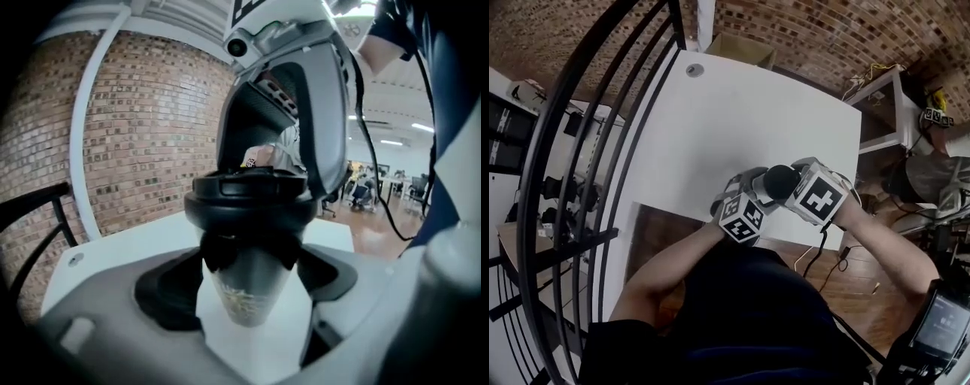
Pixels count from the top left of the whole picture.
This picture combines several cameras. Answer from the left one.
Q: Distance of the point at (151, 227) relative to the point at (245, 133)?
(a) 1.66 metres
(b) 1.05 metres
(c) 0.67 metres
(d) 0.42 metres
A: (d)
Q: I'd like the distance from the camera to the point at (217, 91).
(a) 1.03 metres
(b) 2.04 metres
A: (a)
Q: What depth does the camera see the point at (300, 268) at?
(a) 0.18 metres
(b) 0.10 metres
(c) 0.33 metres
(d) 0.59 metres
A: (b)
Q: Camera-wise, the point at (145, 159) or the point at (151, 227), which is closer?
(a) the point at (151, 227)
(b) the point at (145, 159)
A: (a)
